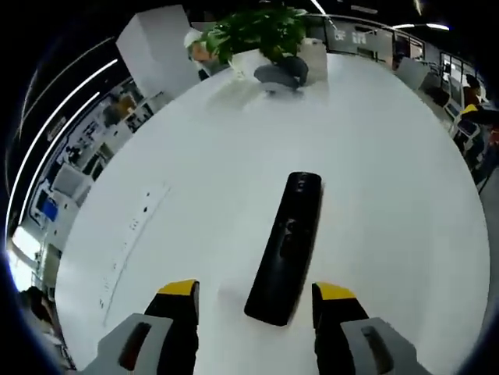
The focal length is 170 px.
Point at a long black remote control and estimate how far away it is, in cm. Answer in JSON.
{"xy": [285, 247], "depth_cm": 14.1}
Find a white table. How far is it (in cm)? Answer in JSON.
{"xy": [195, 180], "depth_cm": 23.9}
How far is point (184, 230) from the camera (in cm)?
19.1
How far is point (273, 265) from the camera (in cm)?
13.5
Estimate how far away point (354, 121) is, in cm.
23.6
